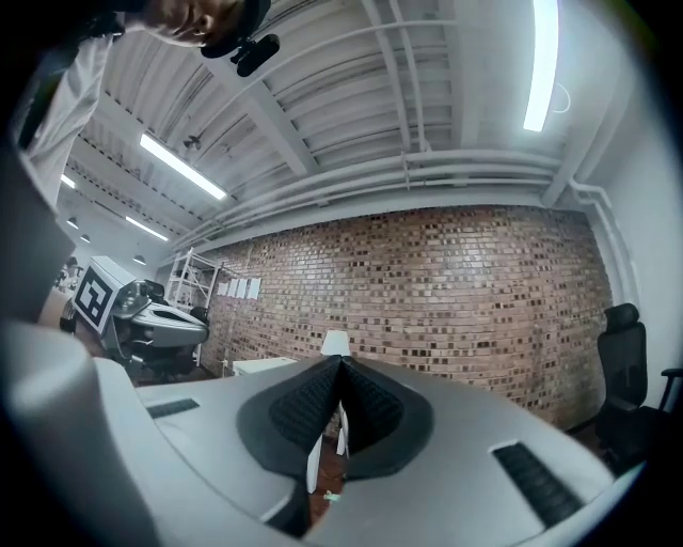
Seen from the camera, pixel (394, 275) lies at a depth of 1.35 m.
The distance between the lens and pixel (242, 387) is 0.06 m.
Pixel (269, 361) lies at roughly 1.20 m from the camera.
